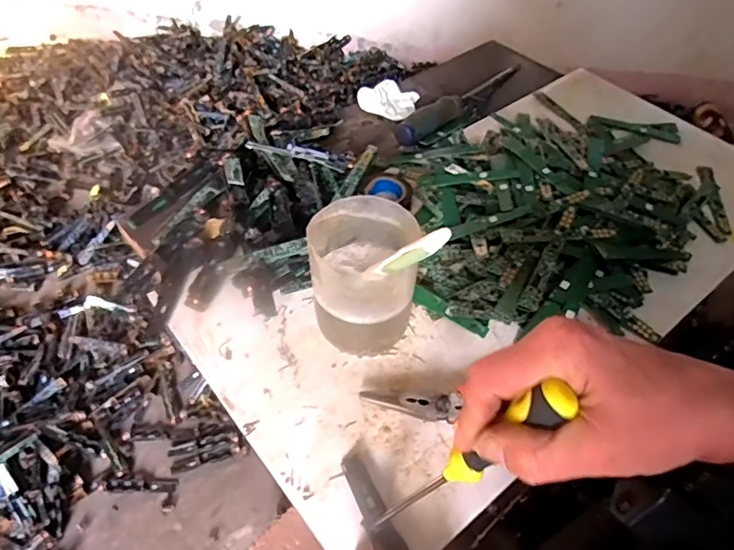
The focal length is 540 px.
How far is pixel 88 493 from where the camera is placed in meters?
0.753

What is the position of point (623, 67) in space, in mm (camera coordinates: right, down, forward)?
(589, -478, 1251)

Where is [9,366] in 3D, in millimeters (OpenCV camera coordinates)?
(-557, 143, 846)

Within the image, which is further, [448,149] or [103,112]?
[103,112]

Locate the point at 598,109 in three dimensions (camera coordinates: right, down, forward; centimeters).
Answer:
(26.7, -19.1, 62.8)

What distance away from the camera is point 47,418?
78.8cm

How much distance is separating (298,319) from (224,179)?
0.502 ft

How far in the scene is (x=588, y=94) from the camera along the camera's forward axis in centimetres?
64.0

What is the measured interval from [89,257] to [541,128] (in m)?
0.820

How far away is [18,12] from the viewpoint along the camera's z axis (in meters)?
1.406

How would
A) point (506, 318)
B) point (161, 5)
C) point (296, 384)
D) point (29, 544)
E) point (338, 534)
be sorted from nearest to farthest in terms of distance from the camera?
point (338, 534) < point (296, 384) < point (506, 318) < point (29, 544) < point (161, 5)

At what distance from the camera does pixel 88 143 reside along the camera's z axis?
3.907 ft

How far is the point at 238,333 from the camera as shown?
0.423 m

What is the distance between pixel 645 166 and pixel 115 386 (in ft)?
2.597

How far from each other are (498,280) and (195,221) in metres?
0.272

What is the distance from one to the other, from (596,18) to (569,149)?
0.842 metres

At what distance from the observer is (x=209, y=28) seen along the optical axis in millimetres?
1357

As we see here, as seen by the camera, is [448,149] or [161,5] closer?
[448,149]

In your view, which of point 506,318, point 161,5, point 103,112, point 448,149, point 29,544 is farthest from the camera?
point 161,5

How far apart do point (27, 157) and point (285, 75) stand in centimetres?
58.6

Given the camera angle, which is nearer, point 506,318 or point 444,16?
point 506,318

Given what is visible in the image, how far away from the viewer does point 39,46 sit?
1.384 metres

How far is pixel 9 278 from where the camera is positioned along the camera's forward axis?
96.3 cm
